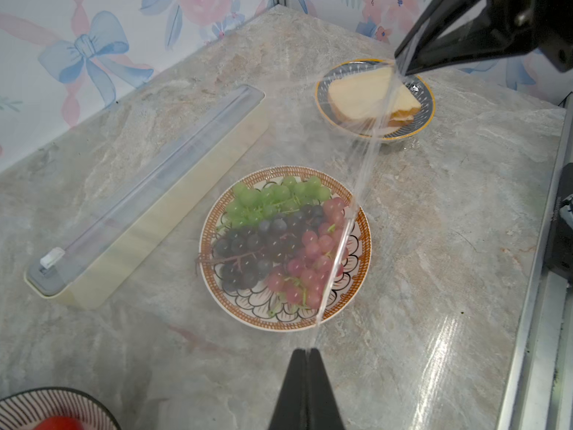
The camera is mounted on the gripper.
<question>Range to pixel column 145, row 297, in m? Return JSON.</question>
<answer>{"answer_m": 0.307}</answer>
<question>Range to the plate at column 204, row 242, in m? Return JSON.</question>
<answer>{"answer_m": 0.316}</answer>
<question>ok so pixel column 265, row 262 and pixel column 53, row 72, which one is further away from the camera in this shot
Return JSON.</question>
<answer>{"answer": "pixel column 53, row 72"}</answer>
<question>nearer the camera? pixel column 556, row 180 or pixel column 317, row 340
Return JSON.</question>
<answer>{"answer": "pixel column 317, row 340"}</answer>
